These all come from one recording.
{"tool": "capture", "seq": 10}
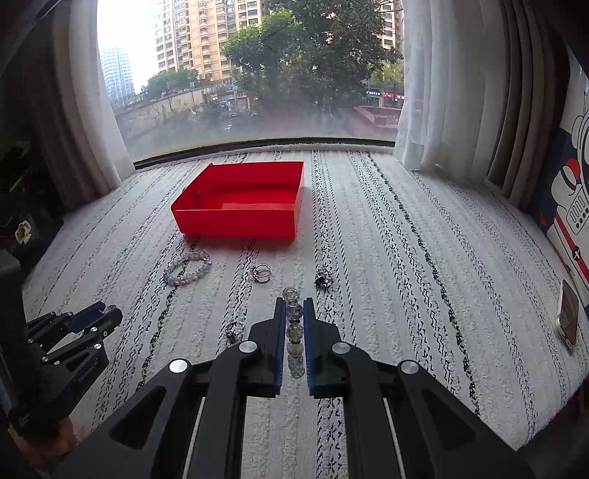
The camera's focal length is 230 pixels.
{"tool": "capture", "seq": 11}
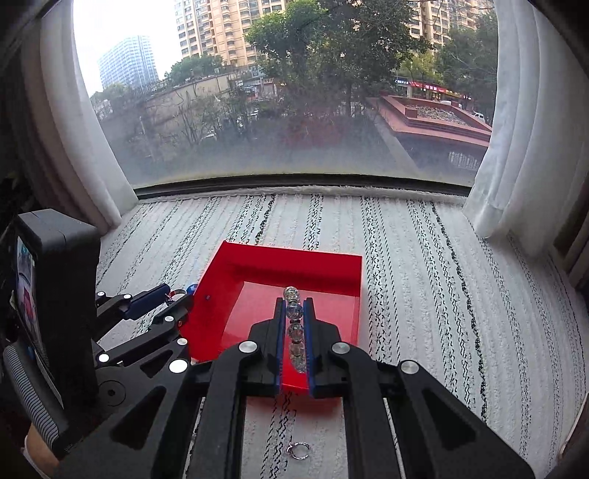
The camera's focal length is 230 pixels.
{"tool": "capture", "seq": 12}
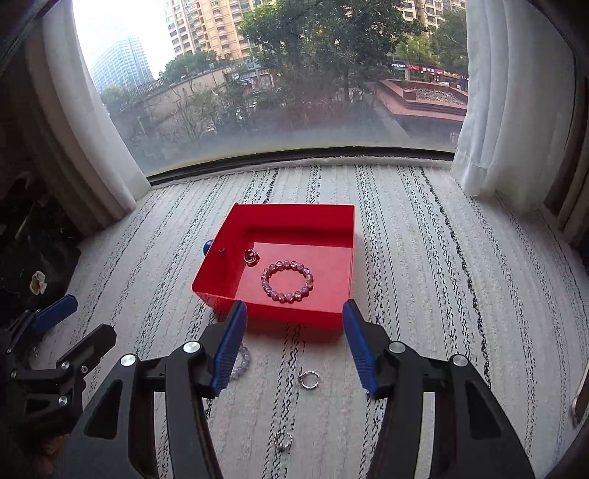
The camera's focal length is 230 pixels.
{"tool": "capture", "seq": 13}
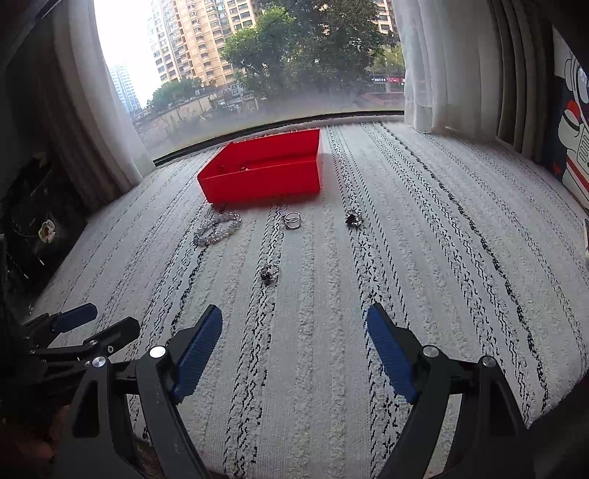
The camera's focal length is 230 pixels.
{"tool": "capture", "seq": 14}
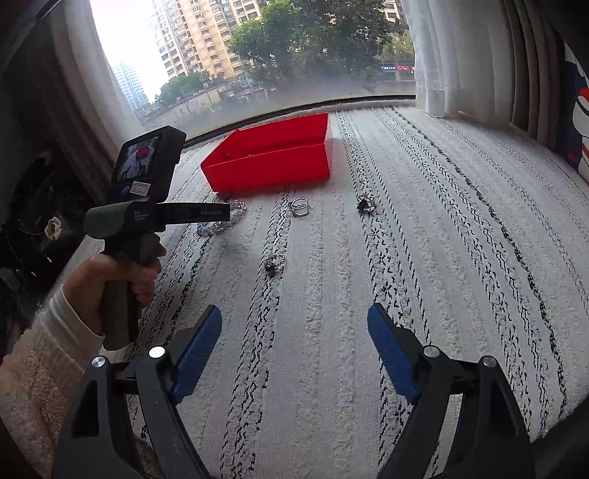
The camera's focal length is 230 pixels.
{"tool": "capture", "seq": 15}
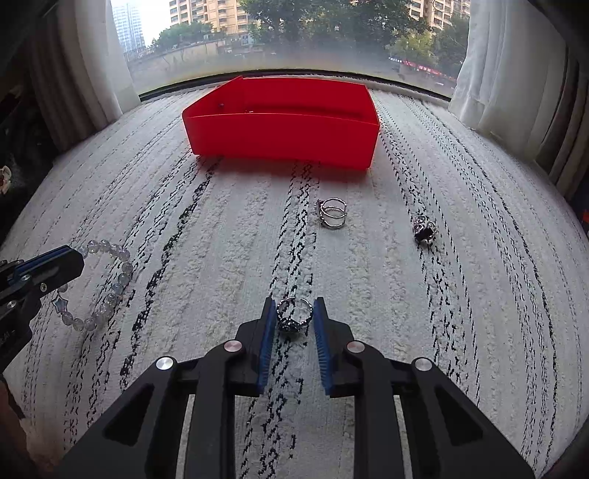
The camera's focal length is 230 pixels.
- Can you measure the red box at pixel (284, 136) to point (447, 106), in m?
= 0.540
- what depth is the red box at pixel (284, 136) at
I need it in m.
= 0.199
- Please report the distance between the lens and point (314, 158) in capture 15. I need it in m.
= 0.214
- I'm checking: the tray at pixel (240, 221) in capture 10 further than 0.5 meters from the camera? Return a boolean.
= false
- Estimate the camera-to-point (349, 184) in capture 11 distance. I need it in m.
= 0.470
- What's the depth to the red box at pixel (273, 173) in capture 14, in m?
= 0.323
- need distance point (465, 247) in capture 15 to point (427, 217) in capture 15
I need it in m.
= 0.046
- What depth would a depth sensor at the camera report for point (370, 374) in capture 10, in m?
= 0.064
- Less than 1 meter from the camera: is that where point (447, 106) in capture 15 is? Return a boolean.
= true
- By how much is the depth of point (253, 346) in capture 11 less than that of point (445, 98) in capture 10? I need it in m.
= 0.296
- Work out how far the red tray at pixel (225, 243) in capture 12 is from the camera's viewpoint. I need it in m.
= 0.352
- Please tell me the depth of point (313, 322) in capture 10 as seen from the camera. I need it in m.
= 0.100
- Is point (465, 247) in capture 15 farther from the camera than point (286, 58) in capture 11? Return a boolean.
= false
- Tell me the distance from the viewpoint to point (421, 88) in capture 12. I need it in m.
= 0.370
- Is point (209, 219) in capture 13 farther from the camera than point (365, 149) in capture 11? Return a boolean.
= false
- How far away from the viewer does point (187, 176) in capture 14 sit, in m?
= 0.490
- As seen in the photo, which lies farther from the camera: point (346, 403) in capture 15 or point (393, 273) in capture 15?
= point (393, 273) in capture 15
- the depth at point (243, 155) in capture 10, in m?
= 0.625
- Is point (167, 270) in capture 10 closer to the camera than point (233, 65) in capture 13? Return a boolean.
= true
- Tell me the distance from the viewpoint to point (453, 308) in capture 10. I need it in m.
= 0.229
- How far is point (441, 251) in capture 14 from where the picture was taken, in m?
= 0.182
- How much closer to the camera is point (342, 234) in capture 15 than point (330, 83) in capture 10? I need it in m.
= 0.361
